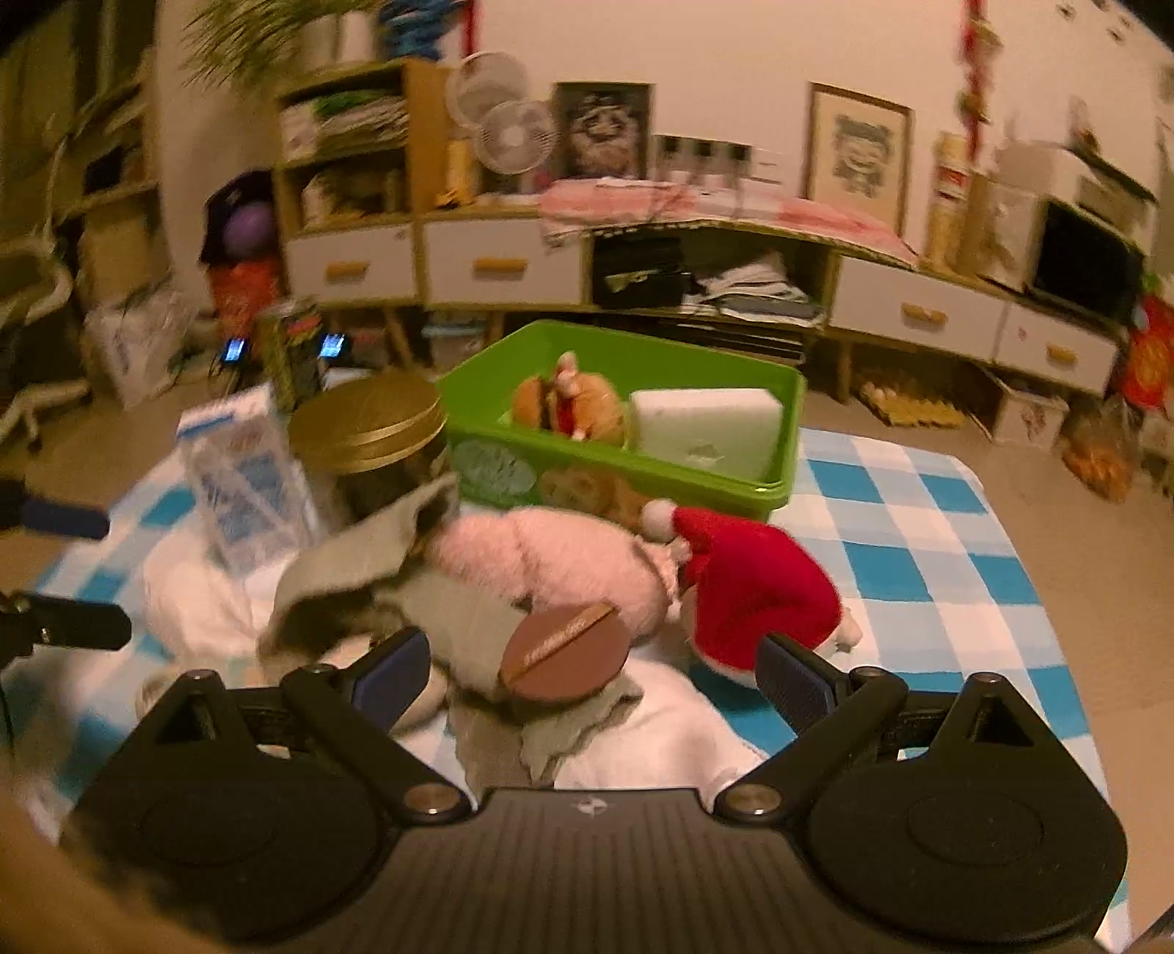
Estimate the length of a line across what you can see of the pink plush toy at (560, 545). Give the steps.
Real size ≈ 4.7 cm
Endpoints: (545, 608), (569, 511)
Apparent size = √((569 − 545)² + (608 − 511)²) = 100 px
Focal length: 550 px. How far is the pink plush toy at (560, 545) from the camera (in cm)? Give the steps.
Depth = focal length × real size / apparent size = 550 × 4.7 / 100 = 25.9 cm
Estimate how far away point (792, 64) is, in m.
0.936
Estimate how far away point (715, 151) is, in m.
1.091
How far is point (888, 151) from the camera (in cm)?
101.3
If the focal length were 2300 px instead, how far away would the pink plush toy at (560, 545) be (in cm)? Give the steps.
Depth = focal length × real size / apparent size = 2300 × 4.7 / 100 = 108.1 cm
